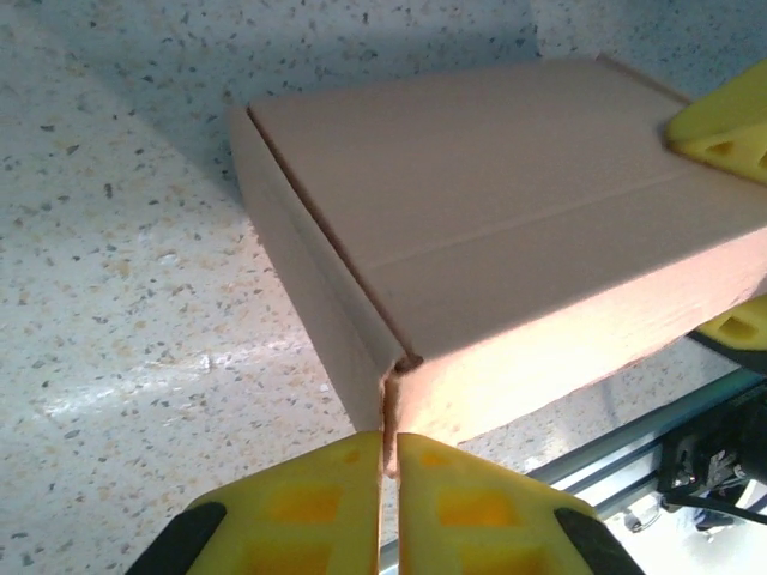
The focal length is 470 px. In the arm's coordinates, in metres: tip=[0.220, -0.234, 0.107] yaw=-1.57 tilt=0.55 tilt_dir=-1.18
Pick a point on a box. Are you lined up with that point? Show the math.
Box: at (488, 236)
Spot straight below the gripper: (263, 318)
Offset right in the image ≈ 0.029 m
Offset up in the image ≈ 0.041 m
Image right, in the arm's axes = (cos(yaw), sin(yaw)) = (cos(-1.57), sin(-1.57)) = (0.001, -1.000)
Image up, in the arm's axes = (-sin(yaw), cos(yaw)) = (1.000, 0.001)
Move = offset right × image right + offset up × image up = 0.029 × (0.001, -1.000) + 0.041 × (1.000, 0.001) = (0.041, -0.029) m
New position = tip + move = (0.220, -0.234) + (0.041, -0.029) = (0.261, -0.263) m
Distance to move = √(0.041² + (-0.029)²) = 0.050 m
Lined up (within 0.02 m)? 0.050 ≥ 0.02, so no
